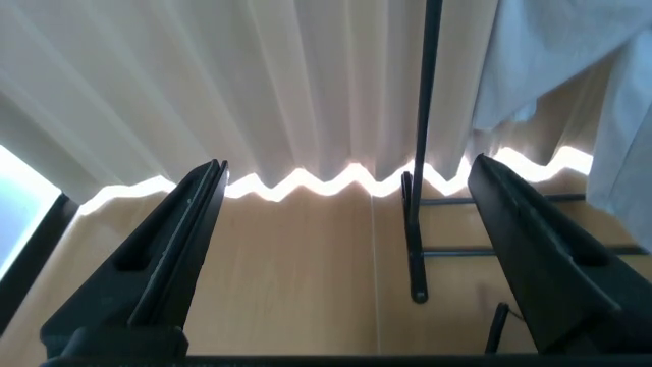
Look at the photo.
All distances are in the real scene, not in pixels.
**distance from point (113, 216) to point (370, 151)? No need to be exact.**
~87 cm

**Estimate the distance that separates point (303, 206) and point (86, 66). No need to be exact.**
Straight line: 64 cm.

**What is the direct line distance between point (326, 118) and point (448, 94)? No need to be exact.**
I'd say 30 cm.

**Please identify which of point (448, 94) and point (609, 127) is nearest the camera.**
Point (609, 127), I think.

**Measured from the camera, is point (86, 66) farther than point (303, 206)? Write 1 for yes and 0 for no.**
0

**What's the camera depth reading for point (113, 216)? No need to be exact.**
Roughly 111 cm.

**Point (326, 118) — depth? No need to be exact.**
Point (326, 118) sits about 85 cm away.

